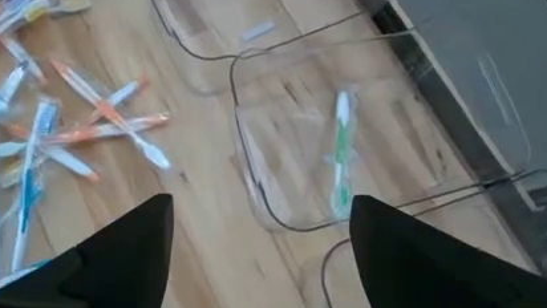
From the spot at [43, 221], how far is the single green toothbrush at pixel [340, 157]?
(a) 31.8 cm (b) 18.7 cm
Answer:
a
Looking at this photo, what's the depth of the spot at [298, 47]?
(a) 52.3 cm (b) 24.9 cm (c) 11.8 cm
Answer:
a
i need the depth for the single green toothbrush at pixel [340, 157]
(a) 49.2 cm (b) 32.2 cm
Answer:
a
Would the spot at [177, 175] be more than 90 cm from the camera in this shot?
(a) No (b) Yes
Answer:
a
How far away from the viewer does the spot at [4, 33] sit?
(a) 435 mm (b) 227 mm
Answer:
a
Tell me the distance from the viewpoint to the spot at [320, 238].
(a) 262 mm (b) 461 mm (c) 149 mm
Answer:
b
